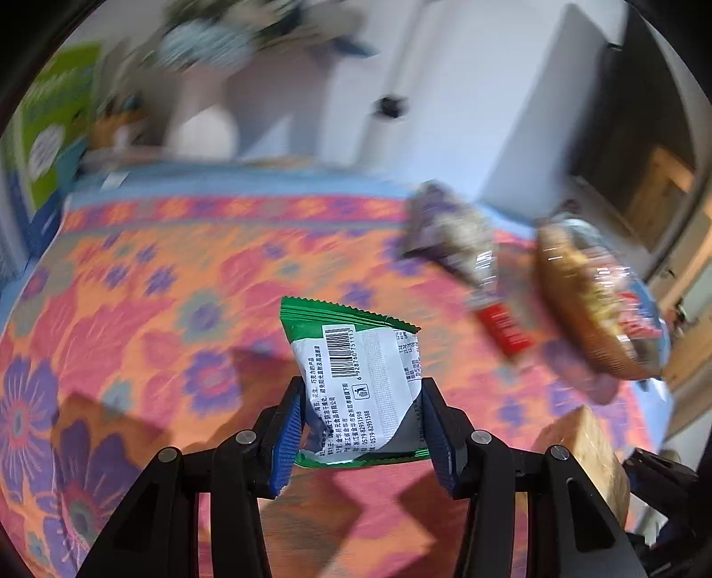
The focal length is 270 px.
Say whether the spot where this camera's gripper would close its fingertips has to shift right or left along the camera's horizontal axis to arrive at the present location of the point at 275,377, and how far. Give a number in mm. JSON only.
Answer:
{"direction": "left", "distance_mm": 49}

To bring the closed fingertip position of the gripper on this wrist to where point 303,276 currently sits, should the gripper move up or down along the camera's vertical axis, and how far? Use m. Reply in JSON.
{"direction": "up", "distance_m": 0.064}

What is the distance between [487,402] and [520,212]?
0.564 m

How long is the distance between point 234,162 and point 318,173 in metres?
0.104

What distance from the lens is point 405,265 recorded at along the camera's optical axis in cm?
26.0

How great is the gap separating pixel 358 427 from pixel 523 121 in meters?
0.578

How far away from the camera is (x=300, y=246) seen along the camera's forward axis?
0.791ft

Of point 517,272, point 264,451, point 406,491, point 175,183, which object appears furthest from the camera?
point 517,272

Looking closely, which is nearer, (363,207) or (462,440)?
(462,440)

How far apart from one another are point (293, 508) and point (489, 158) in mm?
580

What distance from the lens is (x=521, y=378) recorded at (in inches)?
8.07

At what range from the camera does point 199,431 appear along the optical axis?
121mm

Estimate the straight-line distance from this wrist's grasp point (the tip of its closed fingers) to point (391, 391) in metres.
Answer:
0.029

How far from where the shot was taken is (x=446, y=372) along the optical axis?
0.190m

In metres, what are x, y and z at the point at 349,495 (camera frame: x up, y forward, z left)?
(-0.096, 0.122, 0.004)

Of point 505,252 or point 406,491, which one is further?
point 505,252

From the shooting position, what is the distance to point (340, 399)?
0.100m

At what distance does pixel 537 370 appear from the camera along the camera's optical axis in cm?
21.5

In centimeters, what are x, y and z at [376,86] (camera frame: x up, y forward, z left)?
(32.6, 29.2, -2.8)

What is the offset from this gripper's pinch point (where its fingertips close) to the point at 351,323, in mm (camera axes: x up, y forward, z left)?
(30, -9, 2)

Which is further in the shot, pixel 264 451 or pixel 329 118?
pixel 329 118

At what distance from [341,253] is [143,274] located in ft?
0.586

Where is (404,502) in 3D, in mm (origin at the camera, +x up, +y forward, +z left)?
(-104, 124, -26)

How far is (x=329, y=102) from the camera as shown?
0.302 metres

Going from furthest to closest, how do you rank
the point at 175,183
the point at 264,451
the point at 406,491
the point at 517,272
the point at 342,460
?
the point at 517,272, the point at 175,183, the point at 406,491, the point at 342,460, the point at 264,451

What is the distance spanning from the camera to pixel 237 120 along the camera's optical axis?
28.9 cm

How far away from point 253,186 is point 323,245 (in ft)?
0.383
